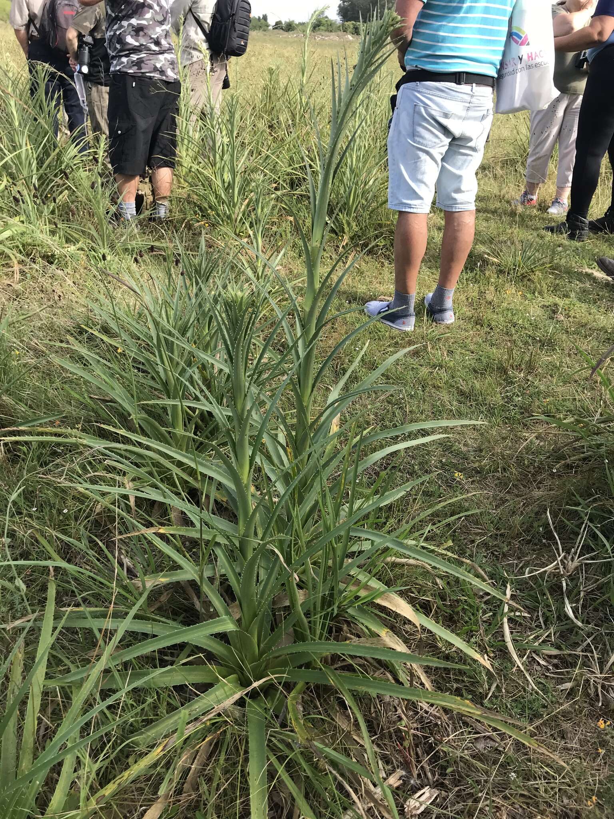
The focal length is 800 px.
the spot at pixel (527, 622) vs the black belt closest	The spot at pixel (527, 622)
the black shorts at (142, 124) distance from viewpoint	402 centimetres
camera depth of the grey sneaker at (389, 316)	370 centimetres
